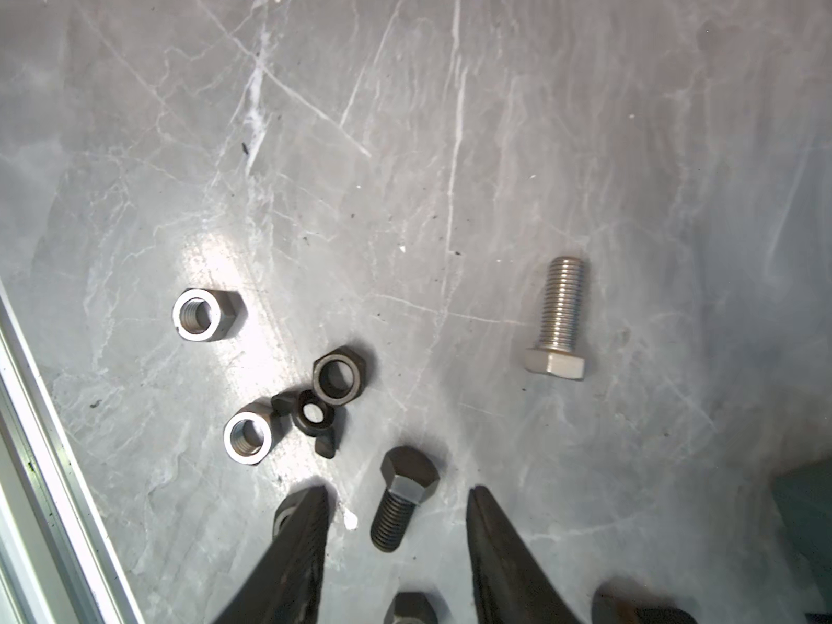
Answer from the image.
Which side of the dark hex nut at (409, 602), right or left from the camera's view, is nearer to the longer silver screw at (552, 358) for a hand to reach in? right
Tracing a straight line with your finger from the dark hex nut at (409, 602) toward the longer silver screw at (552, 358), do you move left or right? right
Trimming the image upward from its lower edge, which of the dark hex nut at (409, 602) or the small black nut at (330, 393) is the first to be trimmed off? the dark hex nut
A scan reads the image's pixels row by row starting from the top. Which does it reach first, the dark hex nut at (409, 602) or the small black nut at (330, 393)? the small black nut
